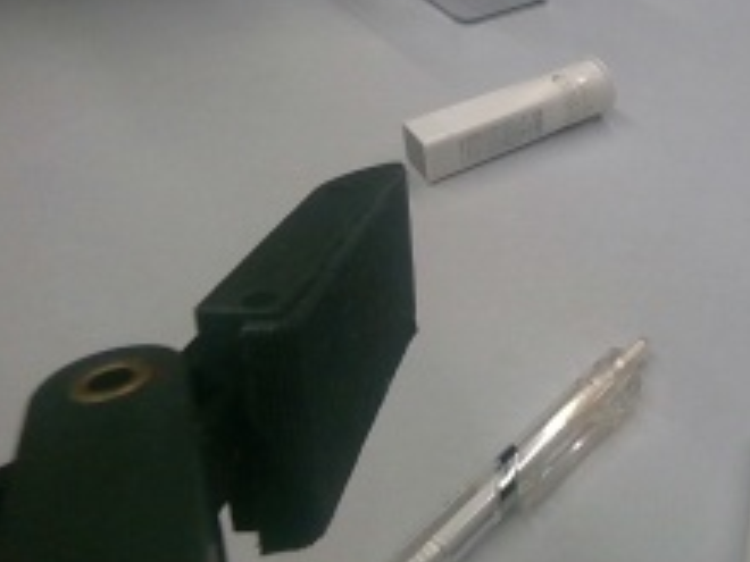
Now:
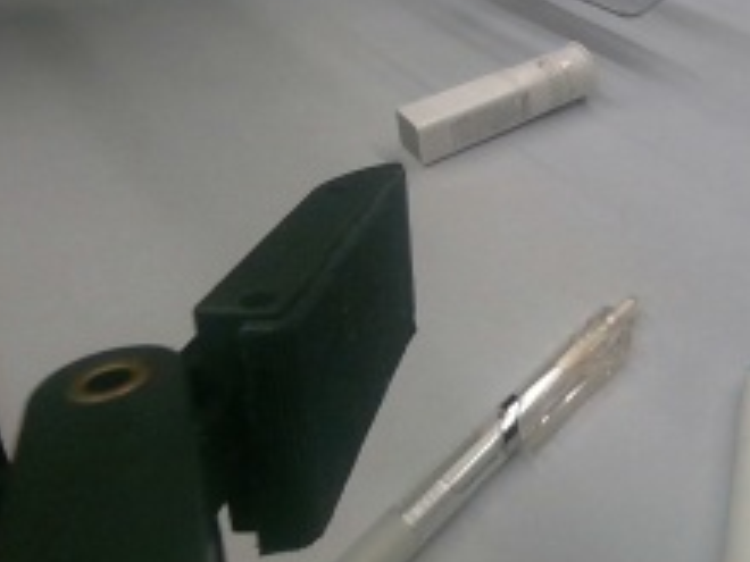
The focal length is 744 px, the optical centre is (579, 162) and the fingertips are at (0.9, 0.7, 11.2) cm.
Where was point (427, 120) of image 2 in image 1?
[435, 136]
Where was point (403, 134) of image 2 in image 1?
[410, 150]
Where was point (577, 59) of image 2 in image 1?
[594, 74]
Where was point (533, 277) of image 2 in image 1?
[540, 310]
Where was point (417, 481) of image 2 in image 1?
[407, 543]
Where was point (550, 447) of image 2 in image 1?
[551, 504]
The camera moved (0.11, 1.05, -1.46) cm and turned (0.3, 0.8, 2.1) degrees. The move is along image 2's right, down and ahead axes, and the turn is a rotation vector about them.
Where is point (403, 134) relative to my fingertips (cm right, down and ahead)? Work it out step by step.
Same point in image 1: (410, 150)
Lens distortion: small
Corrected for the turn = (410, 150) rotated by (-0.3, -0.8, -2.1) degrees = (399, 160)
Shift in y = 160 - 134 = 26 px
Pixels from centre = 160 - 162 = -2 px
Depth = (focal length * move down - pixels from centre * move ahead) / shift = (744 * 1.05 - (-2) * (-1.46)) / 26 = (781.2 - 2.92) / 26 = 778.28 / 26 = 29.9 cm
Right of the camera = (x - centre x) * depth / focal length = (403 - 579) * 29.9 / 744 = -7.1 cm
Down from the camera = (y - centre y) * depth / focal length = (134 - 162) * 29.9 / 744 = -1.1 cm
From the fingertips = (right, down, depth) - fingertips = (-7.1, -1.1, 29.9) - (0.9, 0.7, 11.2) = (-8.0, -1.8, 18.7) cm
Between the fingers? no
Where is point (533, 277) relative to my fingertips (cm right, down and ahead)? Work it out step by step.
Same point in image 1: (540, 310)
Lens distortion: small
Corrected for the turn = (540, 310) rotated by (-0.3, -0.8, -2.1) degrees = (535, 316)
Shift in y = 316 - 277 = 39 px
Pixels from centre = 316 - 162 = 154 px
Depth = (focal length * move down - pixels from centre * move ahead) / shift = (744 * 1.05 - 154 * (-1.46)) / 39 = (781.2 - (-224.84)) / 39 = 1006.04 / 39 = 25.8 cm
Right of the camera = (x - centre x) * depth / focal length = (533 - 579) * 25.8 / 744 = -1.6 cm
Down from the camera = (y - centre y) * depth / focal length = (277 - 162) * 25.8 / 744 = 4.0 cm
From the fingertips = (right, down, depth) - fingertips = (-1.6, 4.0, 25.8) - (0.9, 0.7, 11.2) = (-2.5, 3.3, 14.6) cm
Between the fingers? no
